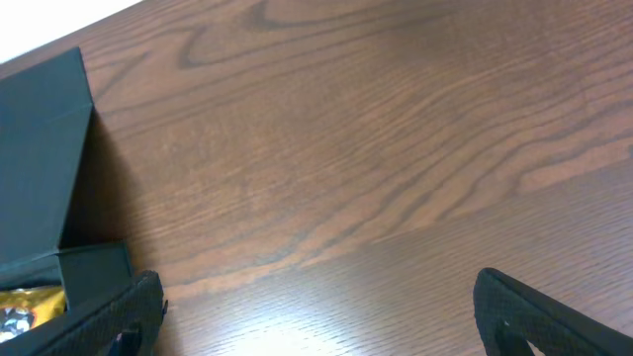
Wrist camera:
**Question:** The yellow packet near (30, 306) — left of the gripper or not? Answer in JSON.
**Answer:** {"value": true}

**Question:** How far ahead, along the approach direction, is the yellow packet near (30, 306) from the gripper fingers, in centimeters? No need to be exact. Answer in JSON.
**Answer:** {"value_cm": 17}

